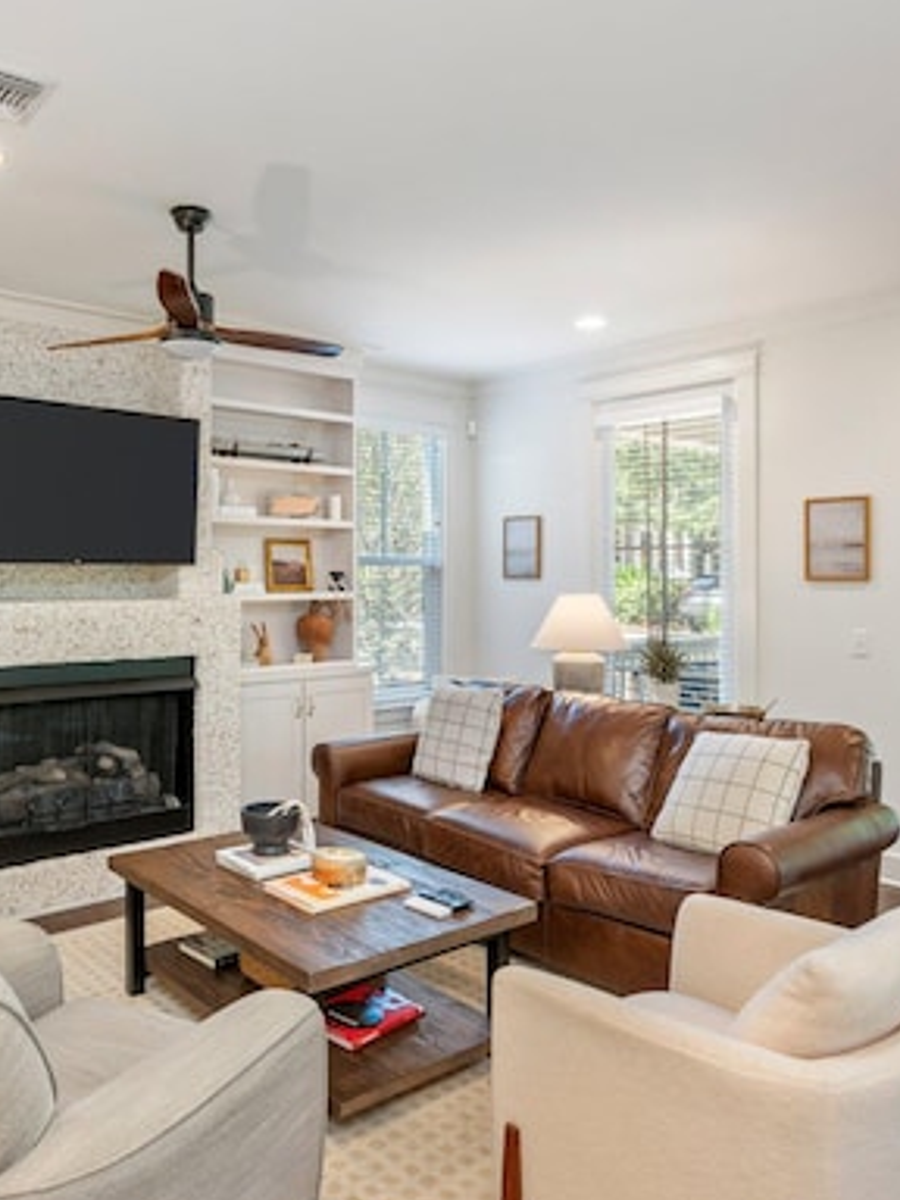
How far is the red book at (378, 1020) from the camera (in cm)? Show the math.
Opposite edges: (331, 1043), (415, 1001)
Real size ≈ 26.2 cm
Size in the image = √((415 - 331)² + (1043 - 1001)²) = 94 px
Focal length ≈ 960 px
Depth = focal length · real size / size in the image = 960 · 26.2 / 94 = 267.6 cm
